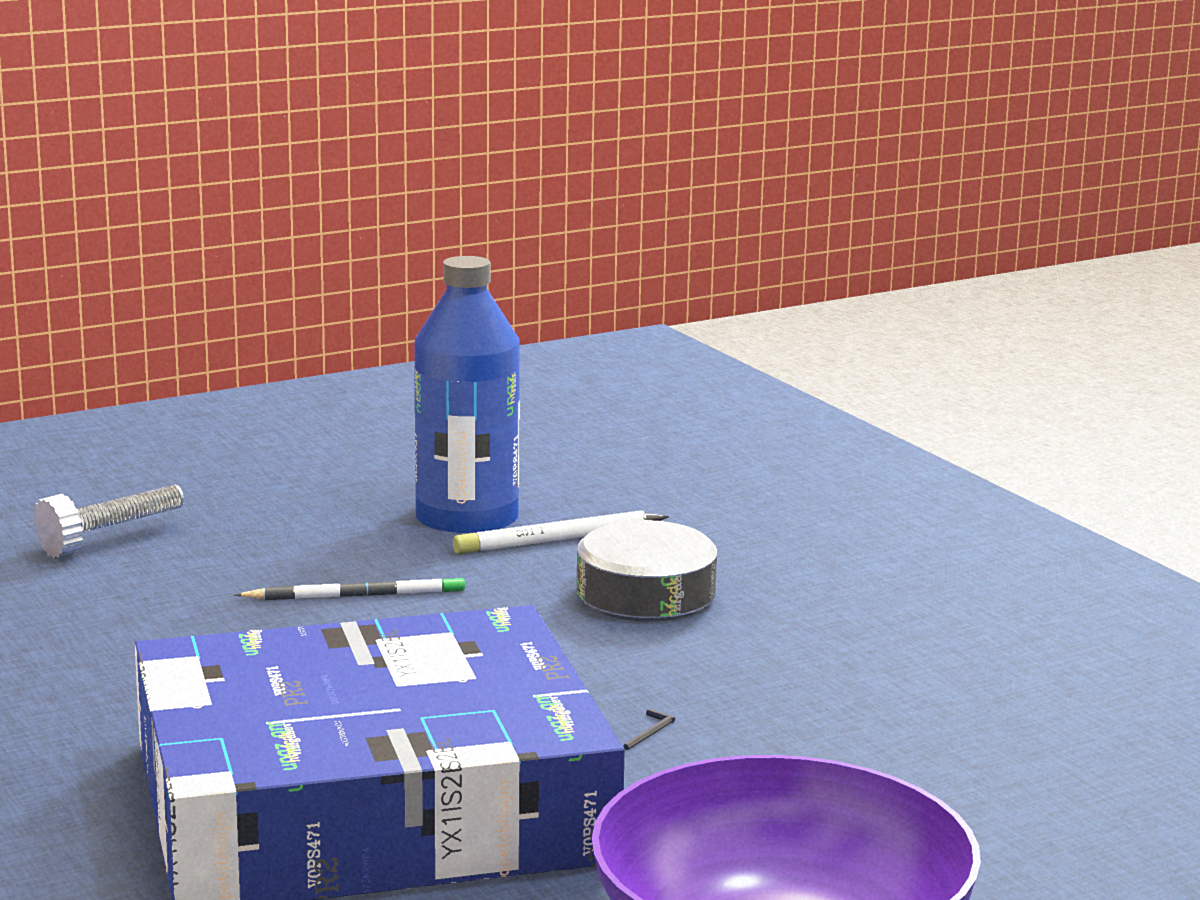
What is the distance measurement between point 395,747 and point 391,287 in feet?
11.202

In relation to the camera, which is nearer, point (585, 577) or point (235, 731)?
point (235, 731)

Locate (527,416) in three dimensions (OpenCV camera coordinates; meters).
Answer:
(-0.054, -0.025, 1.799)

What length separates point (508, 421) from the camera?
156.2 centimetres

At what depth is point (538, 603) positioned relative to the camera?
1.464m

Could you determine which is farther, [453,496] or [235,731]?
[453,496]

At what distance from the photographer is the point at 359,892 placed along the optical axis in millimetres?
1131

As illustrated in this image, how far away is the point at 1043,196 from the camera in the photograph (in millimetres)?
5299

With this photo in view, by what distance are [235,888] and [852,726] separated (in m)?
0.367

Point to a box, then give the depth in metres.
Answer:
(370,755), 1.132 metres

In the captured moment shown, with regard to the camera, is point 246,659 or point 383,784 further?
point 246,659

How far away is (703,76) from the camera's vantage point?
15.549 feet

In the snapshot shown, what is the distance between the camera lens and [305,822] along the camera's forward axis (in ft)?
3.646

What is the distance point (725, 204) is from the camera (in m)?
4.858

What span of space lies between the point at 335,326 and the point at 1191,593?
3116 millimetres

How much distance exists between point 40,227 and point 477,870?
3.163 m

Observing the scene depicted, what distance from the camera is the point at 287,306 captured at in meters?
4.412

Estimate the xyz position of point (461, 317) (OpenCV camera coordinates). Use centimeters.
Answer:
(-8.8, -8.4, 153.8)

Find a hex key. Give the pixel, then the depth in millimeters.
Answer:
(651, 730), 1295 millimeters
